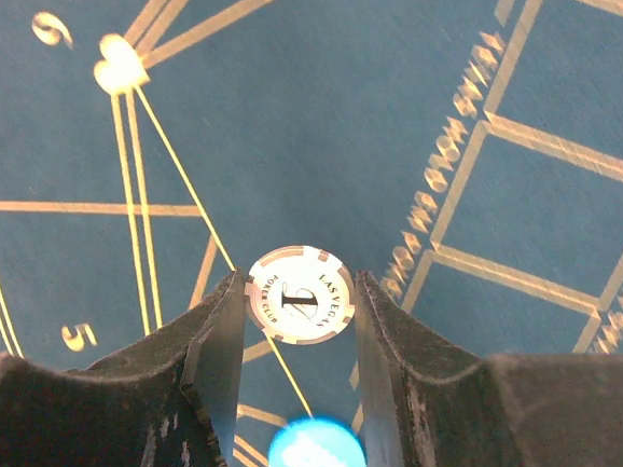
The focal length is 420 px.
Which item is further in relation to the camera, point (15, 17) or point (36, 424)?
point (15, 17)

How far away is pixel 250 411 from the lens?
0.736 feet

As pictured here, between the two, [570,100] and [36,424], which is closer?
[36,424]

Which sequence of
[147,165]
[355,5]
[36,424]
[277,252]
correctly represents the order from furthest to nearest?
1. [147,165]
2. [355,5]
3. [277,252]
4. [36,424]

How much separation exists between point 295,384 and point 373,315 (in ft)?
0.441

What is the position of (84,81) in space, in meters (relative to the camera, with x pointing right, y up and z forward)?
(-0.105, 0.070, 0.194)

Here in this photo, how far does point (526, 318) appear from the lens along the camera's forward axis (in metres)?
0.204

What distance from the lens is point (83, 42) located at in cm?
19.1

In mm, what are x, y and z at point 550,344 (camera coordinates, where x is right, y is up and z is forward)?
(118, -55, 206)

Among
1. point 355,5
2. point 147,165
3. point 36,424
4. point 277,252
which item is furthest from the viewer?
point 147,165

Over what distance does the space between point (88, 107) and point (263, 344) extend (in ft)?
0.463

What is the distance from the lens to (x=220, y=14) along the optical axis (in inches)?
7.27

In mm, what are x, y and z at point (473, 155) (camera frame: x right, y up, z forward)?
(74, 35, 190)

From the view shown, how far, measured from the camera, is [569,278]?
198 mm

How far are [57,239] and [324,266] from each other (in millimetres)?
146

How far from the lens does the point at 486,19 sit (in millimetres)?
178

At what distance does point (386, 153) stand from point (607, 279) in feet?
0.402

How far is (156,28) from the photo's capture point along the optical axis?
18.8 centimetres

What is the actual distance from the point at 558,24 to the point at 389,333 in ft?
0.550

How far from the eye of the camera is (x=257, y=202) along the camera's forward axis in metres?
0.201

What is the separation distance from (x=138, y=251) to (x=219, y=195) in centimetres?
5.0

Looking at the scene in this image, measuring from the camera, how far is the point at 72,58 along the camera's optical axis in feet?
0.632
